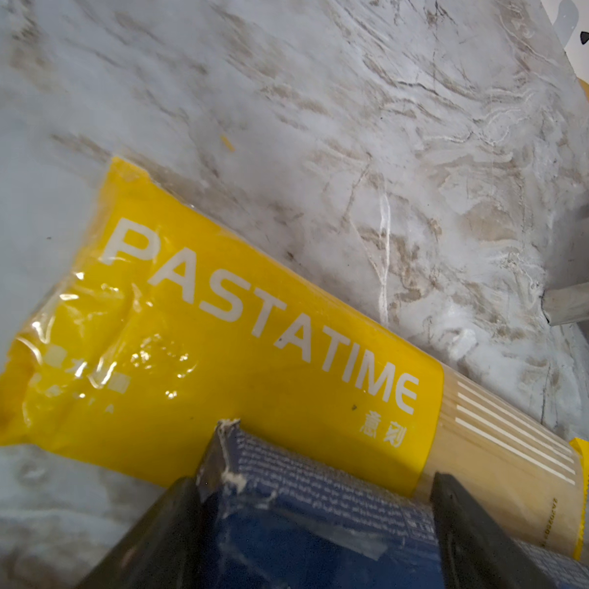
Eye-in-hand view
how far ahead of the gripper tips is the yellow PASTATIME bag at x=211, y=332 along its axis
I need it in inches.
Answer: It's 1.4 in.
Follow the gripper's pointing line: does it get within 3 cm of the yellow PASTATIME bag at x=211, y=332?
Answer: Nope
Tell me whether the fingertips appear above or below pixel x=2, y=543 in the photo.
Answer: The fingertips appear above pixel x=2, y=543 in the photo.
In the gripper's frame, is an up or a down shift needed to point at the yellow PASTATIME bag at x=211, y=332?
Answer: Move up.
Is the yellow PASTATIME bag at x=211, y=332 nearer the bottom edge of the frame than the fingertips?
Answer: Nope.
